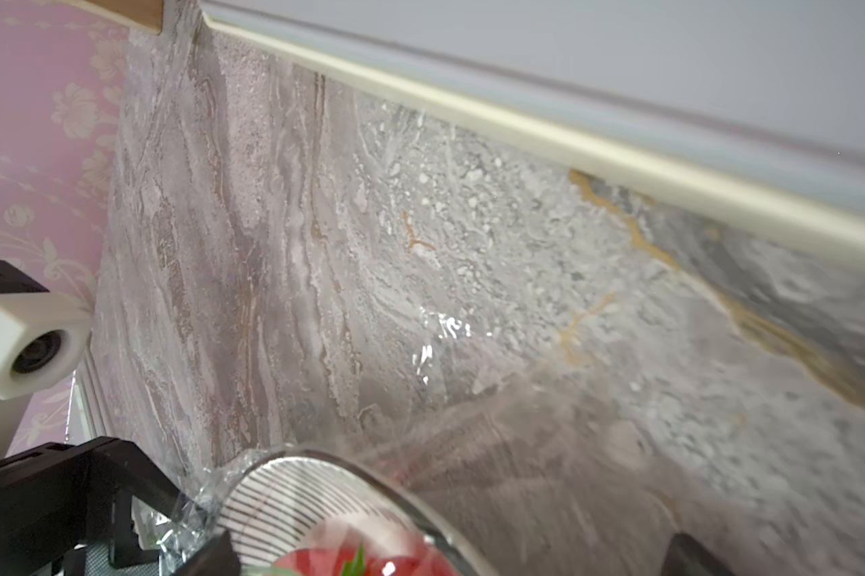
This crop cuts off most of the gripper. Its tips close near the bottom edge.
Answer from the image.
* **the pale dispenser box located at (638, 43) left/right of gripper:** right
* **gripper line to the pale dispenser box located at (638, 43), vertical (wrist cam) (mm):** up 89
